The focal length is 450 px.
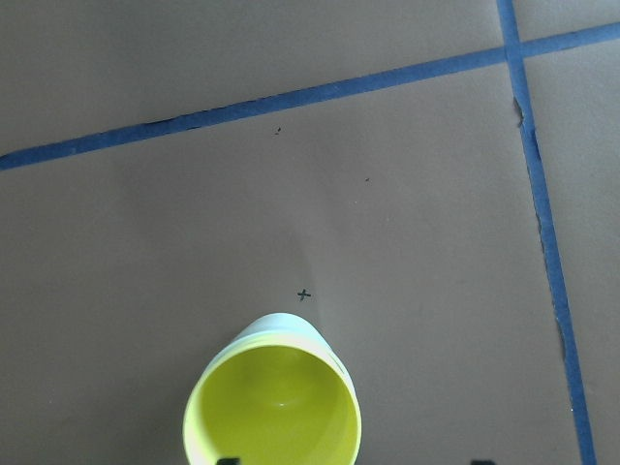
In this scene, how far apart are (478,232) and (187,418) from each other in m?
0.207

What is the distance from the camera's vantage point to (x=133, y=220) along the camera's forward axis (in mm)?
284

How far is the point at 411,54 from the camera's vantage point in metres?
0.285

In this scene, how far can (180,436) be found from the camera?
11.47 inches

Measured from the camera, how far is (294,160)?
0.286m

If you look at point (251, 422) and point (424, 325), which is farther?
point (424, 325)

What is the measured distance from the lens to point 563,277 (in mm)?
296

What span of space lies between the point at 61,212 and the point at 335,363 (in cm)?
19.8

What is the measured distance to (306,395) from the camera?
27.7 cm

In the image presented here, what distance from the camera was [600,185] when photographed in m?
0.294

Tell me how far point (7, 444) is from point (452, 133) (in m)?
0.351

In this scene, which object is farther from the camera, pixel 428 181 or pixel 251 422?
pixel 428 181

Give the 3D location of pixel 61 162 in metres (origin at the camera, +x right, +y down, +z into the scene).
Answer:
(-0.157, -0.043, 0.281)

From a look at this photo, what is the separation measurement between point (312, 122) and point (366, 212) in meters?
0.067

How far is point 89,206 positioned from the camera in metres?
0.283

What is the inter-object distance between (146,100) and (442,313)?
23.3cm

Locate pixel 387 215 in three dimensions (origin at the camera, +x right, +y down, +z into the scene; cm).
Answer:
(5.0, -1.0, 29.0)

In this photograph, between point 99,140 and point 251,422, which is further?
point 99,140

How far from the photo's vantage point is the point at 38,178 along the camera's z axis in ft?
0.921

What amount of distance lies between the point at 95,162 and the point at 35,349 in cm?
12.6

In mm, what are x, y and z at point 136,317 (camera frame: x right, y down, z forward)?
(-112, 55, 287)
